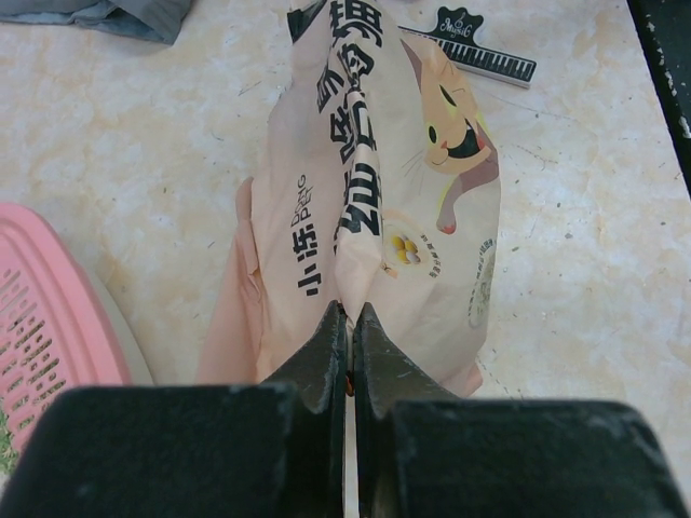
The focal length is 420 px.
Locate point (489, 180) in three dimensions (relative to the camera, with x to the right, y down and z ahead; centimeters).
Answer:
(7.2, -4.1, 21.9)

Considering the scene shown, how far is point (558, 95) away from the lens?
0.333 m

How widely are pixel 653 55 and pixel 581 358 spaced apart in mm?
248

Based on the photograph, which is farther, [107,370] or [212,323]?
[212,323]

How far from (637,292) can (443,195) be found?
181mm

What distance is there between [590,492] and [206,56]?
46.2cm

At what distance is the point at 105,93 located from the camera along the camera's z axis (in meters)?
0.416

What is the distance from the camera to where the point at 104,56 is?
0.431 metres

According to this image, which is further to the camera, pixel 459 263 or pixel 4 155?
pixel 4 155

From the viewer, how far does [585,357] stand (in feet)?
0.903

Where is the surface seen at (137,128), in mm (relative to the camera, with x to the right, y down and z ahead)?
(-202, -124, 395)

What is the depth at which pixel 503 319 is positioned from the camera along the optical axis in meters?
0.291

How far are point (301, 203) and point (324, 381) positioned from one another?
11.9 centimetres

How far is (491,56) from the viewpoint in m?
0.341

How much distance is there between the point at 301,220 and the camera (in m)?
0.186

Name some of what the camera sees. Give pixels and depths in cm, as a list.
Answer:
- litter box (43, 335): 24.1 cm
- bag (421, 216): 18.5 cm

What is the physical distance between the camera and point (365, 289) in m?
0.140

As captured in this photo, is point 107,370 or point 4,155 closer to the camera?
point 107,370
